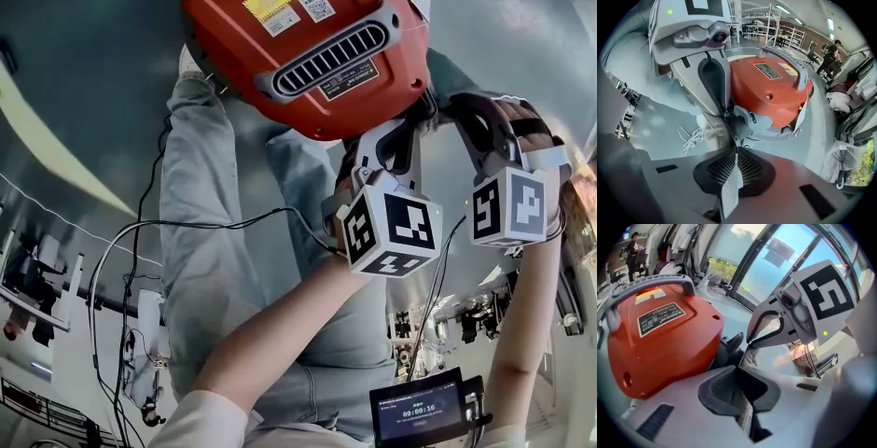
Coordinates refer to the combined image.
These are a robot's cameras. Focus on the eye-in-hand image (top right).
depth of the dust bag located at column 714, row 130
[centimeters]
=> 12.7 centimeters.
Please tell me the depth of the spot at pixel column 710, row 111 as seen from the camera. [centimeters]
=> 11.5 centimeters.
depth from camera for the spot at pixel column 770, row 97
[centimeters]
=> 10.9 centimeters.
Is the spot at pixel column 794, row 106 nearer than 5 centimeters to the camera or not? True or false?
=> False.
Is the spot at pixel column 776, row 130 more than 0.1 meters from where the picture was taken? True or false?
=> True.
